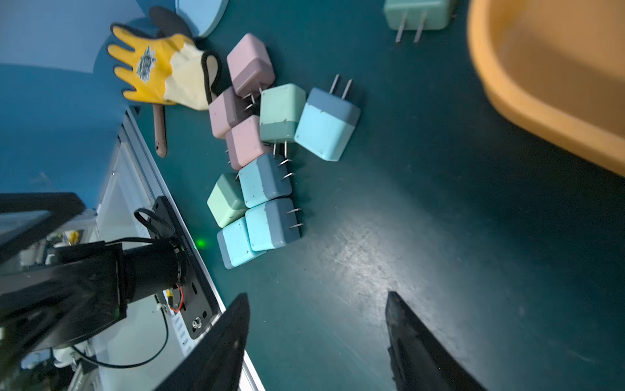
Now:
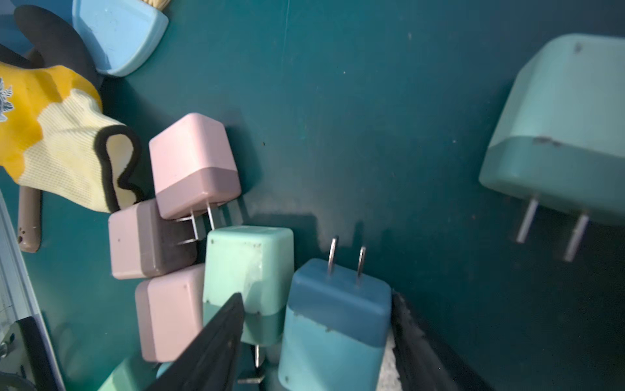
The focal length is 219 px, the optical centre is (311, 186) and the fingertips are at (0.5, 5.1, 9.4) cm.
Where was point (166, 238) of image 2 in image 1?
[238, 107]
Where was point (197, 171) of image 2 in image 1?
[251, 61]
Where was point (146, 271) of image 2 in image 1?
[230, 123]
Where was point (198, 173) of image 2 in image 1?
[251, 62]
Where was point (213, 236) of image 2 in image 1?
[264, 92]
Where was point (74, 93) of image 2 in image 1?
[185, 44]
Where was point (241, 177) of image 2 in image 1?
[275, 71]
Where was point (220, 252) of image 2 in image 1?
[267, 97]
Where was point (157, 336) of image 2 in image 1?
[238, 152]
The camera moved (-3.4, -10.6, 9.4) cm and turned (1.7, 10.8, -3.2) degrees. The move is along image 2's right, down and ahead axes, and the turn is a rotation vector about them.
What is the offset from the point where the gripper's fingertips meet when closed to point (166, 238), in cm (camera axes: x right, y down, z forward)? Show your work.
Match in image 1: (238, 107)
Lens distortion: small, but non-square pixels can throw off triangulation
Depth ≈ 12.5 cm
Right of the camera ≈ -8.3 cm
Down from the camera ≈ 2.8 cm
Offset = (right, down, depth) − fingertips = (-8.3, 2.8, 12.5) − (0.5, 5.1, 9.4) = (-8.8, -2.3, 3.1) cm
Would the fingertips close on that exact spot? no
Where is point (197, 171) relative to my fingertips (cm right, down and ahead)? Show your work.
Match in image 1: (251, 61)
Lens distortion: small, but non-square pixels can throw off triangulation
Depth ≈ 11.3 cm
Right of the camera = (x − centre x) × depth / focal length = (197 − 311) × 11.3 / 219 = -5.9 cm
Down from the camera = (y − centre y) × depth / focal length = (171 − 186) × 11.3 / 219 = -0.8 cm
Offset = (right, down, depth) − fingertips = (-5.9, -0.8, 11.3) − (0.5, 5.1, 9.4) = (-6.4, -5.9, 1.9) cm
Would the fingertips close on that exact spot? no
